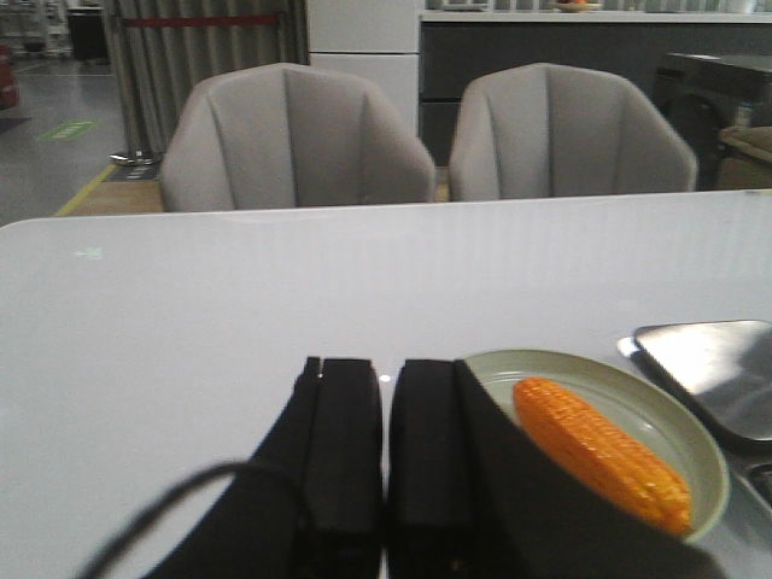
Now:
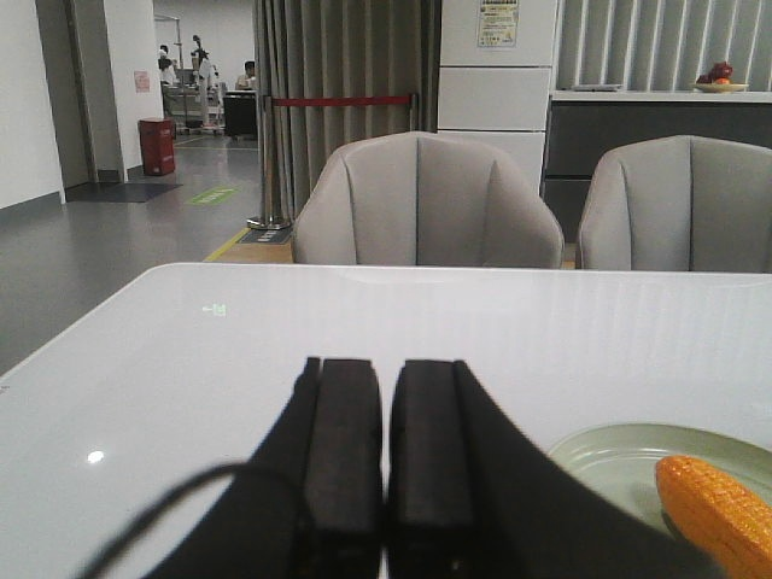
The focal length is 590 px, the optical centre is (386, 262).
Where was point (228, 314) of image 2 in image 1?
[94, 275]
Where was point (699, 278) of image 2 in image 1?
[558, 202]
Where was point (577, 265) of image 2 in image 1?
[450, 193]
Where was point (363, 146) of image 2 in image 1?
[227, 80]
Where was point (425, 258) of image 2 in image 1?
[305, 196]
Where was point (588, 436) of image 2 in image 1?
hidden
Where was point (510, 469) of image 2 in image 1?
on the gripper
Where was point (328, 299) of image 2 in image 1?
[204, 250]
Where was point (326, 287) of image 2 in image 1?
[200, 237]
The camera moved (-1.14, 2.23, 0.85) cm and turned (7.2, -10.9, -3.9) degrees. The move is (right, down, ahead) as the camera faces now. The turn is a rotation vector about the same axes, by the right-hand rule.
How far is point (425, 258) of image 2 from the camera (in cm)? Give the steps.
In image 1: (305, 196)
Lens distortion: small
Without the rotation = (305, 196) rotated by (-7.2, 10.9, 3.9) degrees = (420, 269)
Disparity in y = 269 - 258 = 11 px
Pixels from centre = 269 - 262 = 7 px
Depth = (focal length * move down - pixels from centre * move ahead) / disparity = (590 * 2.23 - 7 * 0.85) / 11 = (1315.7 - 5.95) / 11 = 1309.75 / 11 = 119.1 cm
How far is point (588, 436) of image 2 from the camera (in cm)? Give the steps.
In image 1: hidden, so can't triangulate
Depth ~ 42.6 cm
